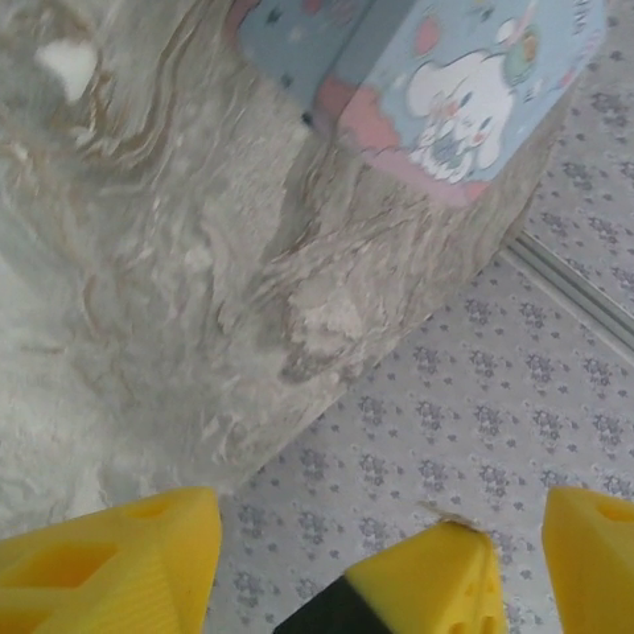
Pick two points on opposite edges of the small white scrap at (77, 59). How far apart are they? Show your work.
True size ≈ 1.6 cm
Edge pixels: (57, 75), (93, 47)
Apparent size = √((93 - 57)² + (75 - 47)²) = 46 px
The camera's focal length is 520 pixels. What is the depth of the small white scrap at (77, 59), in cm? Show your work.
Distance from the camera = focal length × true size / apparent size = 520 × 1.6 / 46 = 18.1 cm
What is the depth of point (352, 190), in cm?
36.9
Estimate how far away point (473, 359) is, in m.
0.81
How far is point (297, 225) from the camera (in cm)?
35.0
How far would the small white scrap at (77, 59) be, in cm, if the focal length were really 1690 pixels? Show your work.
Distance from the camera = focal length × true size / apparent size = 1690 × 1.6 / 46 = 58.8 cm
